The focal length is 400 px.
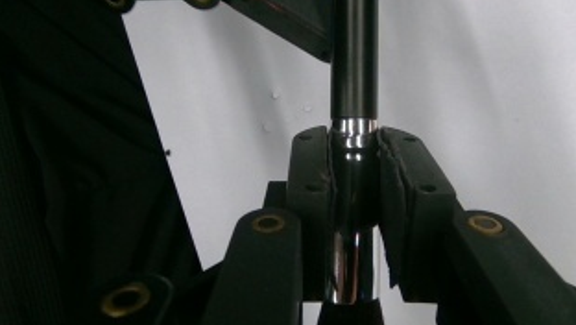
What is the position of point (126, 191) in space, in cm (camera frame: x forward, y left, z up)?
(25.1, 9.7, -1.7)

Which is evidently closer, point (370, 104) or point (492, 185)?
point (370, 104)

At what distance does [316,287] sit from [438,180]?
0.031 meters

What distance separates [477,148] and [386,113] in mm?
40

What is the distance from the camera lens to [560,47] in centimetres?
15.5

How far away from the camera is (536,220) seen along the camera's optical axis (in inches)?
6.24

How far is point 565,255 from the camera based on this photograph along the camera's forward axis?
0.515 ft

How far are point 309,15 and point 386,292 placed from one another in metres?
0.122

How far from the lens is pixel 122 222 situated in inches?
9.97

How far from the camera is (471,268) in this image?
0.062 metres

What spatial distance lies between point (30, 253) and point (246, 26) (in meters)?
0.182

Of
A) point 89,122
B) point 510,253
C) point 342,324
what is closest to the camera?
point 510,253

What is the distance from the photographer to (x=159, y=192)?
250 millimetres

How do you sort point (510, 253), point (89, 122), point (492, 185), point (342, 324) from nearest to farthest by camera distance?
point (510, 253)
point (342, 324)
point (492, 185)
point (89, 122)

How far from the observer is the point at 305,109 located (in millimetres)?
172

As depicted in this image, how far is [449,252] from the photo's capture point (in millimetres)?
69

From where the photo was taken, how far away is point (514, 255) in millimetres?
62

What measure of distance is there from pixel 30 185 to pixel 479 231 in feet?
0.832

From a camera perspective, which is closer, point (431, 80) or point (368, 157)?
point (368, 157)

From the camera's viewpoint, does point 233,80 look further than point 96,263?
No

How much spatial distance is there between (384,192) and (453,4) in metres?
0.112

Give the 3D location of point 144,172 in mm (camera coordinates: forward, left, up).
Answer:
(250, 86, -6)

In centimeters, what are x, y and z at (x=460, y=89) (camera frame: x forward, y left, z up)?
(16.2, -7.2, 3.1)
